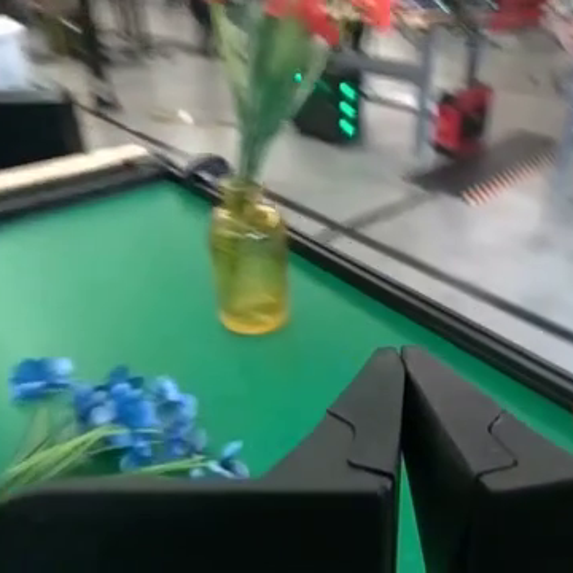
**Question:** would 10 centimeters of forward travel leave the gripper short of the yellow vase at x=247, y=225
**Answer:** Yes

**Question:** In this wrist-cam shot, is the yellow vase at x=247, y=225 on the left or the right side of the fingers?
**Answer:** For the yellow vase at x=247, y=225, it's left.

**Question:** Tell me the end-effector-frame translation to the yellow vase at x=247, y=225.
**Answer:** It's 9.5 centimeters to the left, 4.9 centimeters down and 31.2 centimeters forward in the gripper's frame.

